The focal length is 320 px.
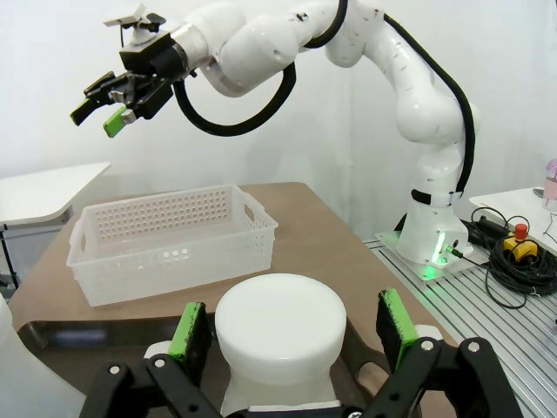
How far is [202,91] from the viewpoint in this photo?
1.217 meters

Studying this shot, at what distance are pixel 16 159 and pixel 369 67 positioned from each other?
1704 millimetres

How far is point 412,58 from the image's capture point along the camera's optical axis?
57.5cm

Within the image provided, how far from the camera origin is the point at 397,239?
2.645ft

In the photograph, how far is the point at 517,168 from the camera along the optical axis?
1626 mm

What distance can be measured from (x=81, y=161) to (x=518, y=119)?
239.6cm

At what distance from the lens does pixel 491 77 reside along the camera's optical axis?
1.357 metres

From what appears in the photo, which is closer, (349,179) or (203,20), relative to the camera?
(203,20)

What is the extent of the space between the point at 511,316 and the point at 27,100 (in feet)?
6.040

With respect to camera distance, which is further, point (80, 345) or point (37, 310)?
point (37, 310)

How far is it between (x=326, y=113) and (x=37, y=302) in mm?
1271

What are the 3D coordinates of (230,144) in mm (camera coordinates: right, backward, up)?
(-206, -1316, 296)

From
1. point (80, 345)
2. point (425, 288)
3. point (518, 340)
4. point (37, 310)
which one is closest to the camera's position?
point (80, 345)

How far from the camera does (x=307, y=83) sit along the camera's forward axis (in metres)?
1.265

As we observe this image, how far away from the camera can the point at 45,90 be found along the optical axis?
40.60 inches

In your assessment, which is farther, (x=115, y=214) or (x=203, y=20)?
(x=115, y=214)

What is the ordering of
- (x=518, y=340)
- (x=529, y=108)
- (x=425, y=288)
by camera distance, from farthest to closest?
(x=529, y=108) → (x=425, y=288) → (x=518, y=340)

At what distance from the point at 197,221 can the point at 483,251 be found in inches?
29.29

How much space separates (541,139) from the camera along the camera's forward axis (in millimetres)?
1578

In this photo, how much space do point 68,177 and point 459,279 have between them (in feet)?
4.184

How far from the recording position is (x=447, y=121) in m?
0.556

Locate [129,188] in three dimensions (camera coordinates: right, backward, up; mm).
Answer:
(-665, -1298, 111)

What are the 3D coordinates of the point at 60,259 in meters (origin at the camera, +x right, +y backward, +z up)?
(-0.382, -0.457, -0.080)
